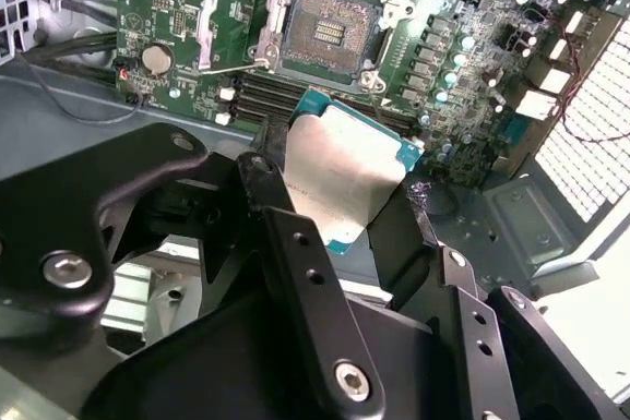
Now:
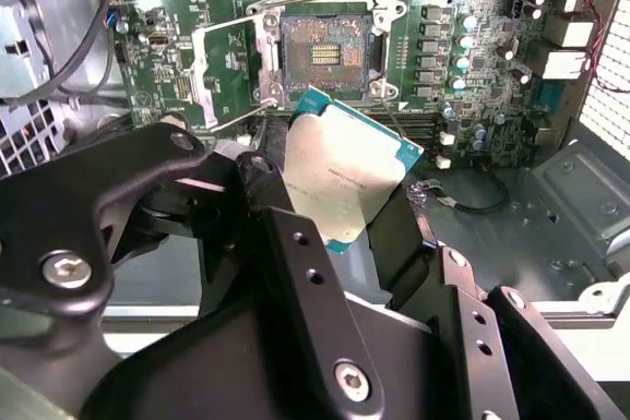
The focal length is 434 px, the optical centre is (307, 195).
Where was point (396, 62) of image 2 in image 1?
[392, 60]
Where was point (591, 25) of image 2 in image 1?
[568, 76]
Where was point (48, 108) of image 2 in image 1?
[25, 0]
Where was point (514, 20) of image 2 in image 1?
[506, 52]
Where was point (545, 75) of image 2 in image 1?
[518, 110]
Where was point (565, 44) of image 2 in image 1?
[542, 86]
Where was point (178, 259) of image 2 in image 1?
hidden
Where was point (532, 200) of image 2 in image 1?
[477, 218]
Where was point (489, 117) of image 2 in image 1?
[458, 134]
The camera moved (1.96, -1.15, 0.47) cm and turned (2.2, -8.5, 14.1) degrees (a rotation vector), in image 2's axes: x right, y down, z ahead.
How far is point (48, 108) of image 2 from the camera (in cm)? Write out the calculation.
Match in image 1: (25, 0)
Lens distortion: small
Corrected for the turn = (25, 0) rotated by (-2.2, 8.5, -14.1) degrees = (79, 94)
Parallax in x = 79 - 48 = 31 px
Pixels from centre = 79 - 307 = -228 px
Depth = (focal length * move right - pixels from centre * move ahead) / parallax = (434 * 1.96 - (-228) * 0.47) / 31 = (850.64 - (-107.16)) / 31 = 957.8 / 31 = 30.9 cm
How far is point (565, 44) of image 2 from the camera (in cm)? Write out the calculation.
Match in image 1: (542, 86)
Lens distortion: small
Corrected for the turn = (542, 86) rotated by (-2.2, 8.5, -14.1) degrees = (593, 28)
Parallax in x = 593 - 565 = 28 px
Pixels from centre = 593 - 307 = 286 px
Depth = (focal length * move right - pixels from centre * move ahead) / parallax = (434 * 1.96 - 286 * 0.47) / 28 = (850.64 - 134.42) / 28 = 716.22 / 28 = 25.6 cm
